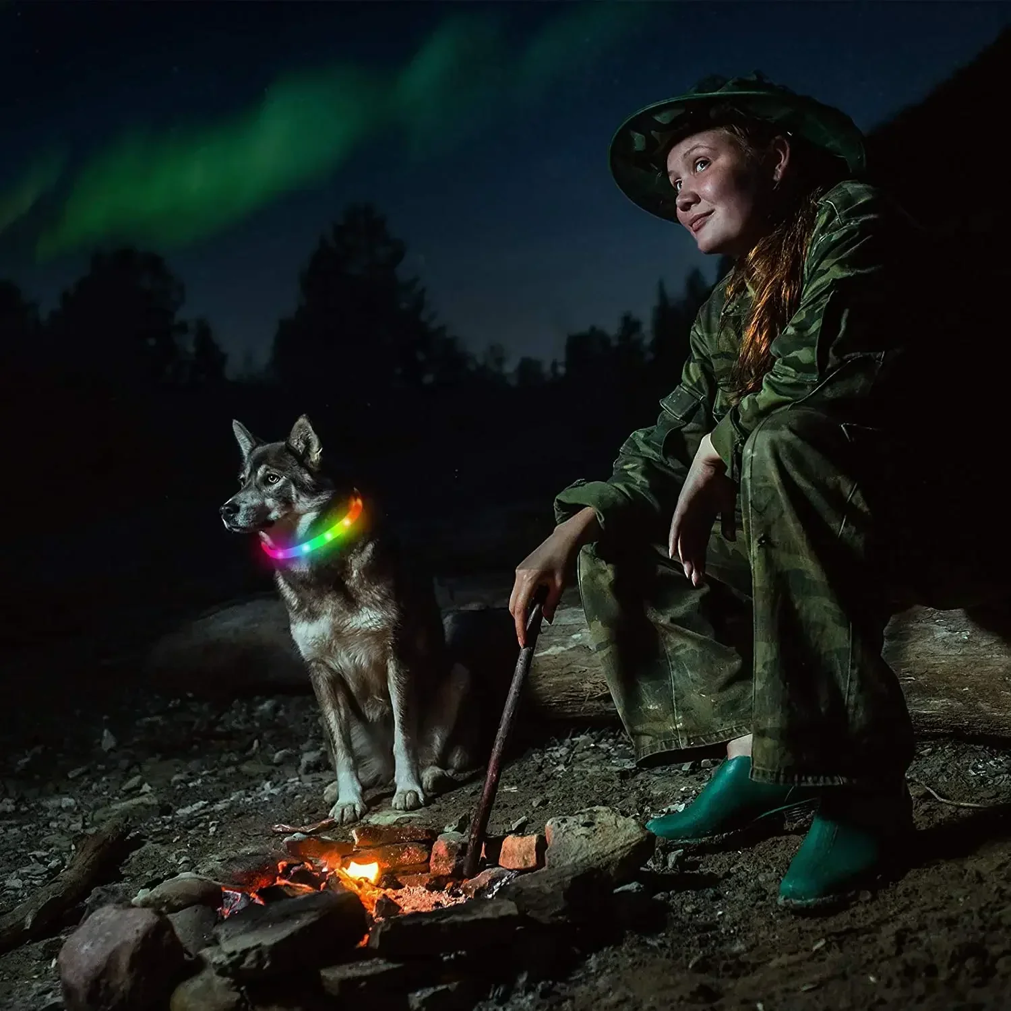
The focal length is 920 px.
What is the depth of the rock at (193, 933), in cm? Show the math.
Edge pixels: (175, 913), (195, 956)
Actual size ≈ 12.2 cm
Size in pixels = √((195 - 175)² + (956 - 913)²) = 47 px
Depth = focal length × actual size / size in pixels = 920 × 12.2 / 47 = 238.8 cm
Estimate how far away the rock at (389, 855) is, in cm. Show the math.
Edge pixels: (347, 858), (430, 855)
Actual size ≈ 25.9 cm
Size in pixels = √((430 - 347)² + (858 - 855)²) = 83 px
Depth = focal length × actual size / size in pixels = 920 × 25.9 / 83 = 287.1 cm
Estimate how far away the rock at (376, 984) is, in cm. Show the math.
Edge pixels: (321, 986), (433, 969)
Actual size ≈ 24.0 cm
Size in pixels = √((433 - 321)² + (986 - 969)²) = 113 px
Depth = focal length × actual size / size in pixels = 920 × 24.0 / 113 = 195.4 cm
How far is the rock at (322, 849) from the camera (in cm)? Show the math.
Edge pixels: (282, 843), (352, 854)
Actual size ≈ 24.4 cm
Size in pixels = √((352 - 282)² + (854 - 843)²) = 71 px
Depth = focal length × actual size / size in pixels = 920 × 24.4 / 71 = 316.2 cm
